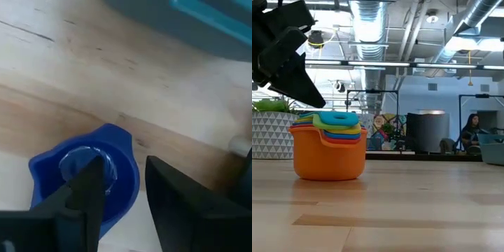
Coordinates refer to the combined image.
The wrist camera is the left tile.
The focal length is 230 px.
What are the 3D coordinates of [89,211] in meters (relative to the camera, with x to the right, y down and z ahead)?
(-0.010, 0.024, 0.062)

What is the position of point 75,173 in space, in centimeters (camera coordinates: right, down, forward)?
(-2.4, 2.3, 10.8)

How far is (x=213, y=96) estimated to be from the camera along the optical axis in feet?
0.49

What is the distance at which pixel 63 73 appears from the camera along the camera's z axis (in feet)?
0.41

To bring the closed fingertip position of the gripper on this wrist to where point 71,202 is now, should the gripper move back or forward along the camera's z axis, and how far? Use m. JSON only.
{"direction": "back", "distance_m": 0.048}

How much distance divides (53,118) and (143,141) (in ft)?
0.19

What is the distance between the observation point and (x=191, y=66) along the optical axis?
143 mm

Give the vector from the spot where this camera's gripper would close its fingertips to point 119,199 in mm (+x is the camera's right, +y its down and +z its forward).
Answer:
(-4, 17, 3)

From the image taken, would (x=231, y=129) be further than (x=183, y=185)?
Yes

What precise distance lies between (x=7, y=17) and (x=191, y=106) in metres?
0.12

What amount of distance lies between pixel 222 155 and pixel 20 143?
130 mm

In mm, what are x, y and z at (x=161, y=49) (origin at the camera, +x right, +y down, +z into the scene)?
(20, -45, 136)

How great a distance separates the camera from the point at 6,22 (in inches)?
4.37

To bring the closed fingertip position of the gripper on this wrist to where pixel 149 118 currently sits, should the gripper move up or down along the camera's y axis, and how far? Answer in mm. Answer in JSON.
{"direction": "up", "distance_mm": 24}

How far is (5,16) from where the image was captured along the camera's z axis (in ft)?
0.36

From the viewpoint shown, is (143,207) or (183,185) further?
(143,207)

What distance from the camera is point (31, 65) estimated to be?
11.8 cm

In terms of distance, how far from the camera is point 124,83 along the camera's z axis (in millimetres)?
134

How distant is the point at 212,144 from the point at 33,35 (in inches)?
5.04

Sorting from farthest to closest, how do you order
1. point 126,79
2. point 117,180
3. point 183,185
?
point 126,79
point 117,180
point 183,185

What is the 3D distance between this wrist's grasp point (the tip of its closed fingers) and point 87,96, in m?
0.05

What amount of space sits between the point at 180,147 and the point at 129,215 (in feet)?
0.18

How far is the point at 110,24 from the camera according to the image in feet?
0.41

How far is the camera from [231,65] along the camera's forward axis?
149 millimetres

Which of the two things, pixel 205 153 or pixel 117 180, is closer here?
pixel 117 180

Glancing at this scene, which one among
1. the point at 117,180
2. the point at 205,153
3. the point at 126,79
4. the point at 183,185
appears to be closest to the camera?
the point at 183,185
